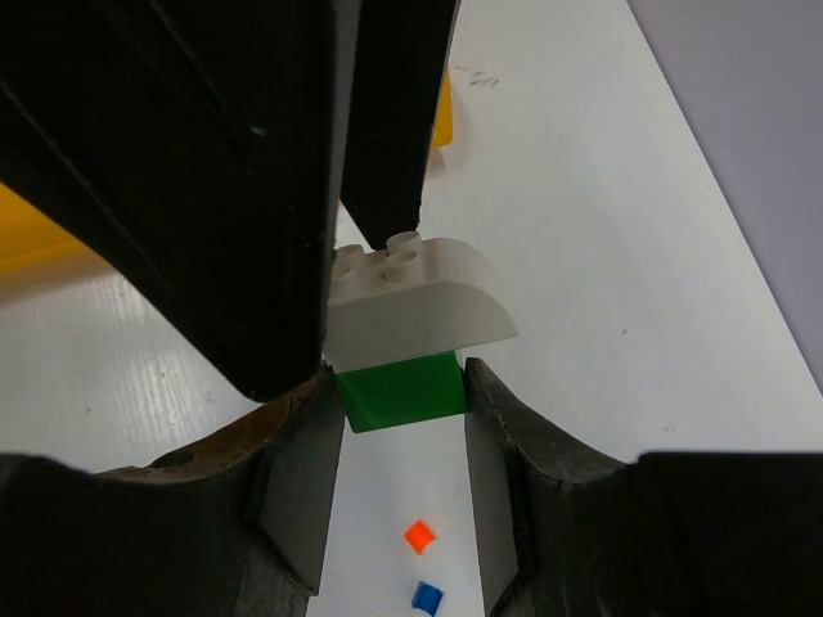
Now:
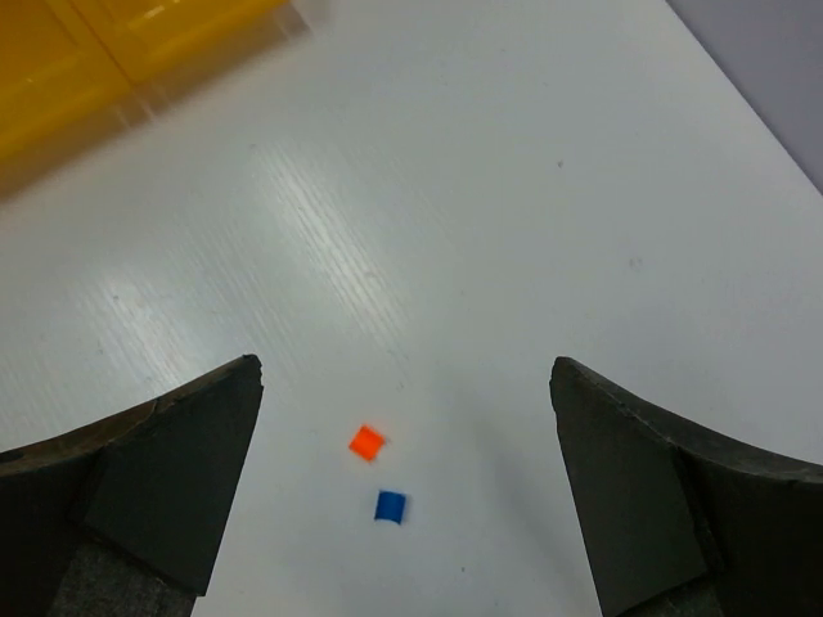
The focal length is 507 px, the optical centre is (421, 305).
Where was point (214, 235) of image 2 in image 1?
hidden
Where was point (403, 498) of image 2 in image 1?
[440, 593]
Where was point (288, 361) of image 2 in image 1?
[368, 448]
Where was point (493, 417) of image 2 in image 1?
hidden
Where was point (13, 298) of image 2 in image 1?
[148, 336]
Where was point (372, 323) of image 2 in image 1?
[445, 431]
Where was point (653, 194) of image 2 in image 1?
[694, 375]
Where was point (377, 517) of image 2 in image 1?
[415, 606]
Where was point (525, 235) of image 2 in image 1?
[584, 386]
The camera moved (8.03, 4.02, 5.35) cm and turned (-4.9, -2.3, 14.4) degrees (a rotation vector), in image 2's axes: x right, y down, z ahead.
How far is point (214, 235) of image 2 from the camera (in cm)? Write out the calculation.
Same point in image 1: hidden, so can't triangulate
Depth ≈ 31.7 cm
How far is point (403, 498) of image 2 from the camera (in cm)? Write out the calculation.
Same point in image 1: (440, 593)
Lens distortion: small
With the camera's turn undone = (440, 593) rotated by (4.9, 2.3, -14.4) degrees = (522, 524)
Shift in x = 522 - 403 = 119 px
Pixels from centre = 522 - 421 = 101 px
Depth = (focal length * move right - pixels from centre * move ahead) / shift = (507 * 8.03 - 101 * 5.35) / 119 = (4071.21 - 540.35) / 119 = 3530.86 / 119 = 29.7 cm
